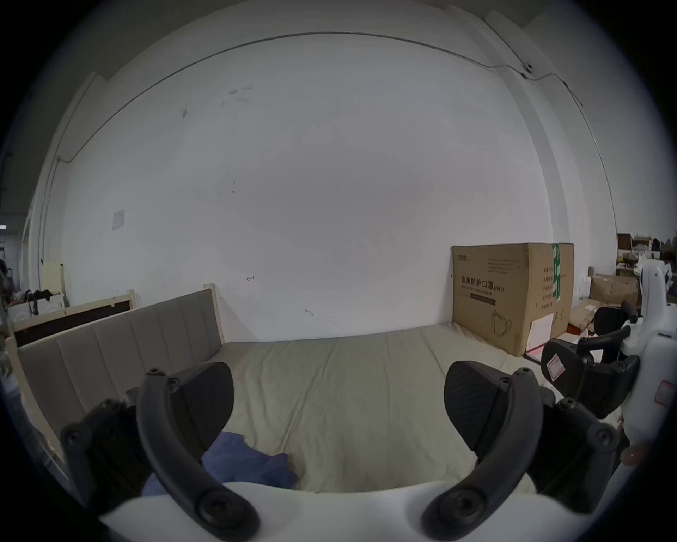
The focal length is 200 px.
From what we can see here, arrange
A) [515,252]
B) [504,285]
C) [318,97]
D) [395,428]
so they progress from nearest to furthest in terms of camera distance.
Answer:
[395,428]
[515,252]
[504,285]
[318,97]

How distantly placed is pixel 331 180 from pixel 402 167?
0.446m

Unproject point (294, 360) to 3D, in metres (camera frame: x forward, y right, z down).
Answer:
(0.857, -0.205, 0.409)

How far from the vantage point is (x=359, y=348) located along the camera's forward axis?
0.945m

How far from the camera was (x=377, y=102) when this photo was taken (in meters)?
1.039

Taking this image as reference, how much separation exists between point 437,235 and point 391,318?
0.576m

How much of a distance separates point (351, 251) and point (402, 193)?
46.6cm

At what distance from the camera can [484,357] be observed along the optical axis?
657mm

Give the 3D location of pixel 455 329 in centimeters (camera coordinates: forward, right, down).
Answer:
(101.7, 67.8, 33.6)

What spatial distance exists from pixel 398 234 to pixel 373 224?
0.157 meters

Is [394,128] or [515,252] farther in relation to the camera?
[394,128]

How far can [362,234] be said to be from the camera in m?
1.103

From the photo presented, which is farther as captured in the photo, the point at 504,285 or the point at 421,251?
the point at 421,251

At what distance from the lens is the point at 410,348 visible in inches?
34.51

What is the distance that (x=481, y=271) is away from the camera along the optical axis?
0.877 meters

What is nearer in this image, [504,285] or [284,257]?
[504,285]

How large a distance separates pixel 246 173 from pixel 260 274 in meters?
0.631

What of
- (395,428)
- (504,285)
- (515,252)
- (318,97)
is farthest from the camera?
(318,97)

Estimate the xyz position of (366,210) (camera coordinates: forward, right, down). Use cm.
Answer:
(109.4, 15.8, -34.7)

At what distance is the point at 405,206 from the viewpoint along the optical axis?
3.608 feet

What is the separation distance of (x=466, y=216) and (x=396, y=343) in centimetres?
92.2

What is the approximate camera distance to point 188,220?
105.3cm

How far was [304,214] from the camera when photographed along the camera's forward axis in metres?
1.083
